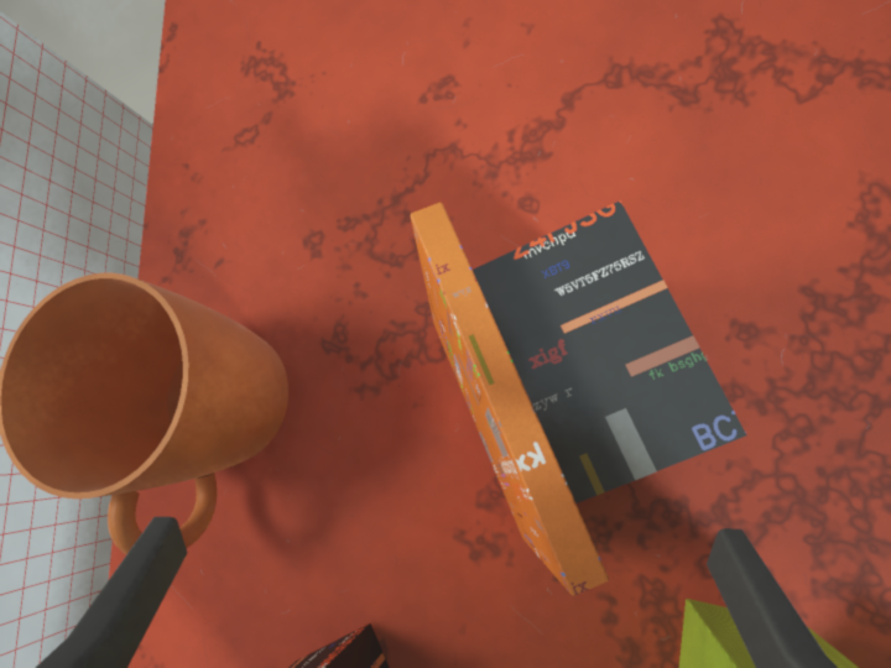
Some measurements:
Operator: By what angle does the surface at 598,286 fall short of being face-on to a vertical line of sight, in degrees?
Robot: 0 deg
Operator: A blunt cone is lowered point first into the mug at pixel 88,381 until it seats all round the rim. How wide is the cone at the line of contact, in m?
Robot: 0.087 meters
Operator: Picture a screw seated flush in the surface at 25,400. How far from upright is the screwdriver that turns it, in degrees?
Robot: 90 deg
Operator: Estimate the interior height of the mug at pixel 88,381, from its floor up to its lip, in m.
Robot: 0.091 meters
